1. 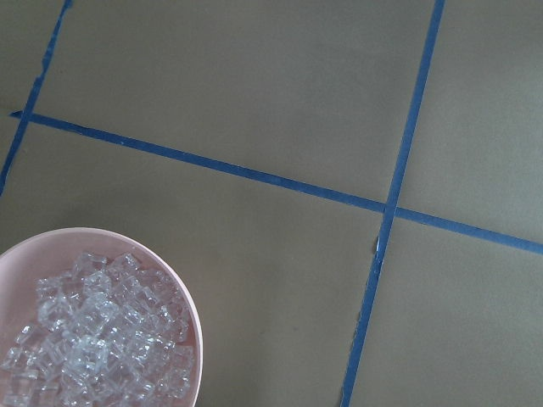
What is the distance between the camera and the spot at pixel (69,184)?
around 16.4 inches

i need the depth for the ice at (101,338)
around 13.4 inches

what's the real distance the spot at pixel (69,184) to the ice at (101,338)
around 6.7 inches

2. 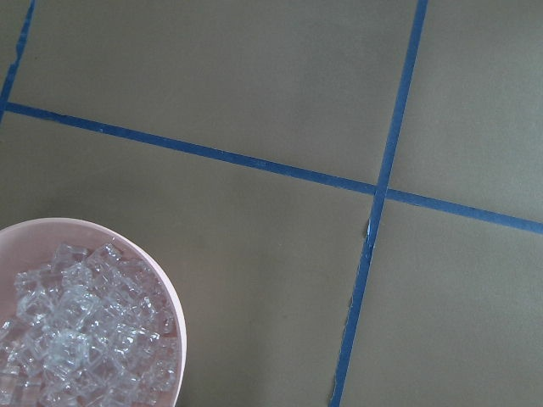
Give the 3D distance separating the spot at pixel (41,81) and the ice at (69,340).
around 10.5 inches

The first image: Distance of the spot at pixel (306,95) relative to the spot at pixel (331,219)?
around 5.3 inches

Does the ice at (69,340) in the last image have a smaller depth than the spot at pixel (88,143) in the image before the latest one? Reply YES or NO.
YES

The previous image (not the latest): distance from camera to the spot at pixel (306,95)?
around 16.5 inches

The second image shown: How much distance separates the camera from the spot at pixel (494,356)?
around 14.3 inches

